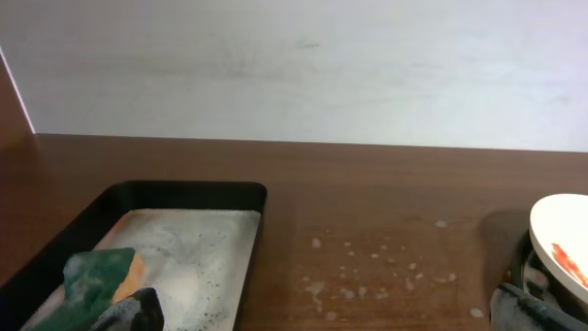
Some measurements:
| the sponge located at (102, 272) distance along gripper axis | 14.7 cm |
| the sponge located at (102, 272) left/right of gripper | left |
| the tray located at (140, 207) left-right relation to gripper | left |
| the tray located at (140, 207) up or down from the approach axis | down |
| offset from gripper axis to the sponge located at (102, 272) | left: 19.0 cm / down: 11.5 cm |
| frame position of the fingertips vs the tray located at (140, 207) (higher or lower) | lower |
